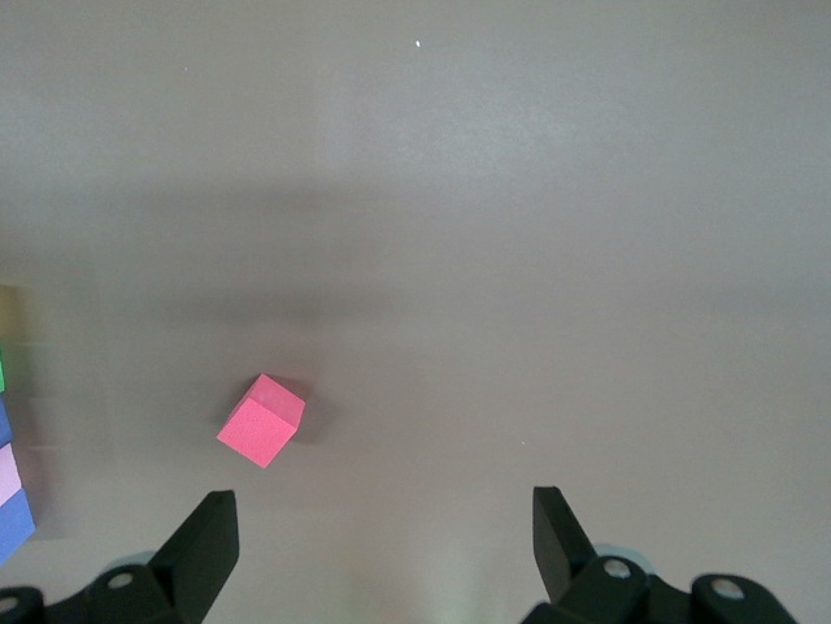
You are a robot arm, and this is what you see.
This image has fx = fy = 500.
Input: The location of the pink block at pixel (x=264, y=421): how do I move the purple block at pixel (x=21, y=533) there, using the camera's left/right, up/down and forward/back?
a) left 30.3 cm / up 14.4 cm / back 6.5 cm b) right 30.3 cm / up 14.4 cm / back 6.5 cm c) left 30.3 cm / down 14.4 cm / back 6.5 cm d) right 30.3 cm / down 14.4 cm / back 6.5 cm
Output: b) right 30.3 cm / up 14.4 cm / back 6.5 cm
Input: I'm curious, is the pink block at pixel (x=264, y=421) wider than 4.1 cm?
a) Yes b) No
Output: a) Yes
